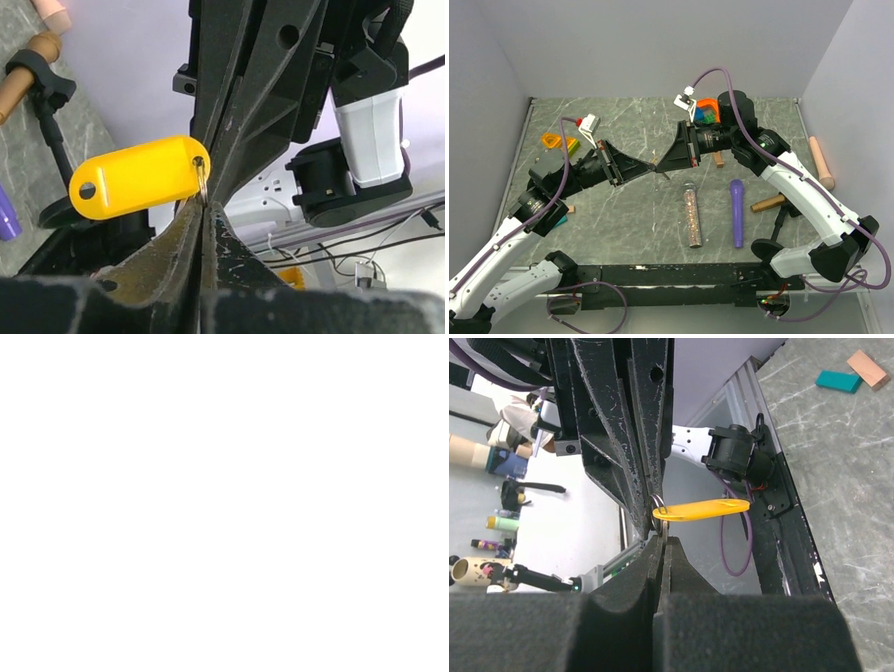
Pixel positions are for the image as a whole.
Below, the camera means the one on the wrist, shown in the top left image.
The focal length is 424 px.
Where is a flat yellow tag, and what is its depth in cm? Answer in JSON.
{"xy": [135, 176], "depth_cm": 14.2}
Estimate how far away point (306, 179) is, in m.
0.52
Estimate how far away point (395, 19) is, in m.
0.27
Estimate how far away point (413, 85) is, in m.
0.77
